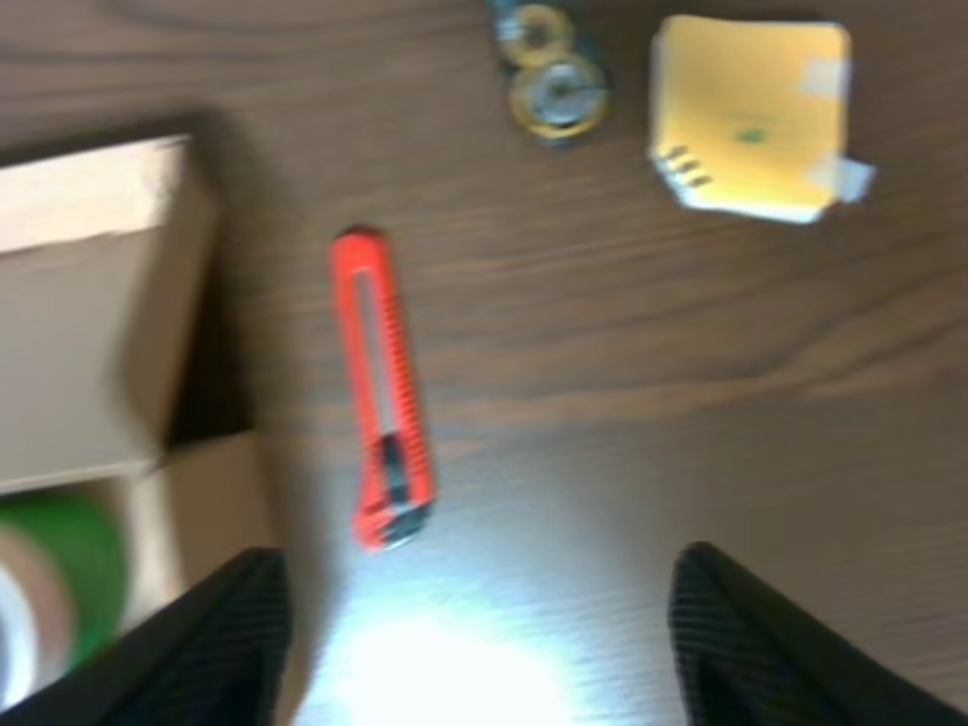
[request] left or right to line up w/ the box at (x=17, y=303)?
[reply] Left
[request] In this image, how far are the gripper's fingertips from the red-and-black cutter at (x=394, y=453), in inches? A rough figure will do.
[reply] 9 inches
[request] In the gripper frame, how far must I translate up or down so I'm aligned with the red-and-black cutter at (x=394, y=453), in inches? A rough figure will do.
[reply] 4 inches down
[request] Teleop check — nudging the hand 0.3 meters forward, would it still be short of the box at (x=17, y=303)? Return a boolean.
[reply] False
